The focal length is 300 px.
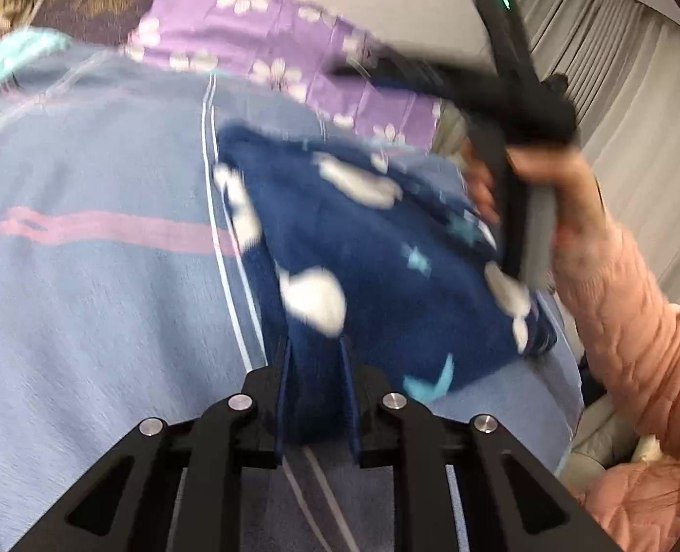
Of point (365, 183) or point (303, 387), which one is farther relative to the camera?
point (365, 183)

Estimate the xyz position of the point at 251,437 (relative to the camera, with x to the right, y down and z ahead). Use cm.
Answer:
(-2.2, 4.3, 6.7)

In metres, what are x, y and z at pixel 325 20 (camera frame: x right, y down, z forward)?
(-0.033, -1.072, 0.906)

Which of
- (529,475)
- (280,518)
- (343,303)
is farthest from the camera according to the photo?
(343,303)

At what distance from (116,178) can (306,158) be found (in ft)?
0.50

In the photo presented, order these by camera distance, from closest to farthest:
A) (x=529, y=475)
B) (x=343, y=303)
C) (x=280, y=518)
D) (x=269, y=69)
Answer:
(x=529, y=475) → (x=280, y=518) → (x=343, y=303) → (x=269, y=69)

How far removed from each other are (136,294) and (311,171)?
0.14m

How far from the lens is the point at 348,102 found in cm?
110.5

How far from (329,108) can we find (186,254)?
1131mm

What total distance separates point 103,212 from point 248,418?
6.46 inches

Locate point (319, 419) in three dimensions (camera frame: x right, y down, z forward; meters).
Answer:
(-0.008, 0.061, 0.117)

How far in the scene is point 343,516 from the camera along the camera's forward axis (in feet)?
0.33

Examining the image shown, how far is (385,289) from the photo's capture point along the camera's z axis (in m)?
0.16

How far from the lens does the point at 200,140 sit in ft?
0.90

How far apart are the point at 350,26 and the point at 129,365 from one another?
144.0 cm

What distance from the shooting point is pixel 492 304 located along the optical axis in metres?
0.21

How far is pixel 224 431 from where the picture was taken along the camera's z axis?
0.06 meters

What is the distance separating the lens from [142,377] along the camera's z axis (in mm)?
99

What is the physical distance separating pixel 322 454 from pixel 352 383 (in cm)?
5.4

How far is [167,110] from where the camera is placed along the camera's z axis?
0.30m

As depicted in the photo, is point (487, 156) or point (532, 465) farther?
point (487, 156)

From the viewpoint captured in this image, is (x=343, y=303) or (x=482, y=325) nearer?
(x=343, y=303)

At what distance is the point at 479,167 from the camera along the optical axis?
17.4 cm
